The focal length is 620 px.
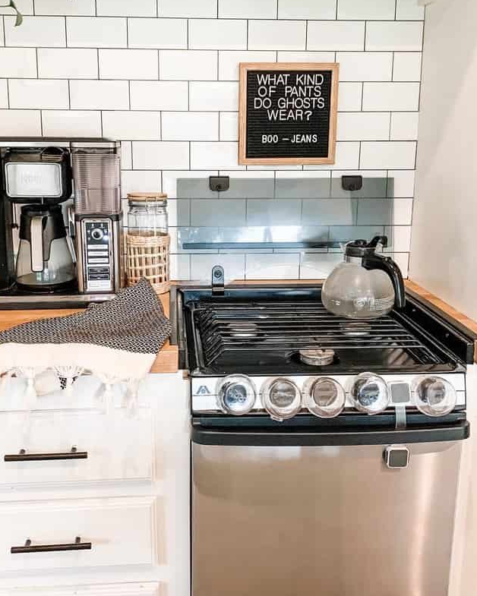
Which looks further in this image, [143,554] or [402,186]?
[402,186]

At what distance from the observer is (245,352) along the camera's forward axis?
1399mm

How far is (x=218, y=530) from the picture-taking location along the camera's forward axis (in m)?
1.35

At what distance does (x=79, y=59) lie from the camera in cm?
167

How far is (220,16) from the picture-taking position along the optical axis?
66.4 inches

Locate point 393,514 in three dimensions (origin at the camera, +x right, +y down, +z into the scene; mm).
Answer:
(329, 458, 1372)

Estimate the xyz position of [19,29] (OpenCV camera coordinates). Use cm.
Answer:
(-60, -74, 163)

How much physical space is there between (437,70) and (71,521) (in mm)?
1459

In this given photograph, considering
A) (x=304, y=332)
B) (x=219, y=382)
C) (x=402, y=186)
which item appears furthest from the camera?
(x=402, y=186)

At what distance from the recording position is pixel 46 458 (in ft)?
4.34

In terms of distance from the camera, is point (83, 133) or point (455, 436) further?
point (83, 133)

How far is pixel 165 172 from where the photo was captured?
178 cm

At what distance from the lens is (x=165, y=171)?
5.85 feet

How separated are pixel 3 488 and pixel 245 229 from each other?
3.12 feet

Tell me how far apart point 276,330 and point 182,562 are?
1.87ft

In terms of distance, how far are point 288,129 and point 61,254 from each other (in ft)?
2.42

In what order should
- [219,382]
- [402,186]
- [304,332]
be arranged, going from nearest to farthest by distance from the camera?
[219,382] → [304,332] → [402,186]

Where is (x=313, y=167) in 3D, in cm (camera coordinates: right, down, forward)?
(22, -39, 183)

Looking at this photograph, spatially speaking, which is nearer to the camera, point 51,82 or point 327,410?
point 327,410

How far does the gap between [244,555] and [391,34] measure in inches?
56.1

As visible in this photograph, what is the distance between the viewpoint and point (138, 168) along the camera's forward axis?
1.77 meters

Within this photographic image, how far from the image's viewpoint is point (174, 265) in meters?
1.86

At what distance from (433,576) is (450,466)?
0.27m
